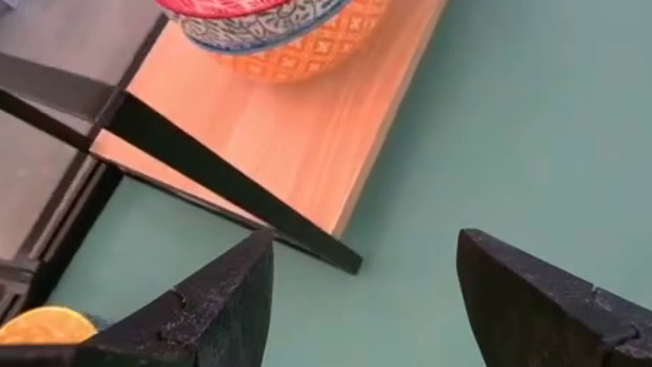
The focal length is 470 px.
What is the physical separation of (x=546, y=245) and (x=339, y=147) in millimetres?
118

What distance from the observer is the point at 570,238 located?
9.40 inches

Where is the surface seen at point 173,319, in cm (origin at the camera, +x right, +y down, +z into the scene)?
(-2.1, 1.9, 6.5)

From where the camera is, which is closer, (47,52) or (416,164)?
(416,164)

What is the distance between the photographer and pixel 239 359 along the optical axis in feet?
0.259

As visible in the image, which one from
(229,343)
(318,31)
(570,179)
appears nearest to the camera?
(229,343)

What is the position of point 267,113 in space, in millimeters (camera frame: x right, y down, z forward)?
(-35, -42, 280)

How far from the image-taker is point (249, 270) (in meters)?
0.084

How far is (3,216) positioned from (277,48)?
1889 millimetres

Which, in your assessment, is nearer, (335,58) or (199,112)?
(335,58)

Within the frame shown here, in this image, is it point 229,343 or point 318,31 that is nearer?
point 229,343

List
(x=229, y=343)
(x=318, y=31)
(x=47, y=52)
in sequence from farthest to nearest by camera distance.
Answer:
(x=47, y=52), (x=318, y=31), (x=229, y=343)

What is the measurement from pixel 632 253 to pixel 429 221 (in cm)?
9.9

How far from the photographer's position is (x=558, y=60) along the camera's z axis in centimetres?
27.7

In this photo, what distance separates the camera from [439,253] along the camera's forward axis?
0.261m

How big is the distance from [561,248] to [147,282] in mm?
260

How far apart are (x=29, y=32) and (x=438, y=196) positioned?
248.8 cm

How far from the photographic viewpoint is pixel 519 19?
297 mm

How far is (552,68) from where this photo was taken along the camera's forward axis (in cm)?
27.7

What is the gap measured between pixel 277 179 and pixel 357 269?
70mm

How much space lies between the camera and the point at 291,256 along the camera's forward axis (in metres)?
0.294

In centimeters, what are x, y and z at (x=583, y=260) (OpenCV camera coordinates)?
(12.7, 3.8, 23.3)

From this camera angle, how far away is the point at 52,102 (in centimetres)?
12.7
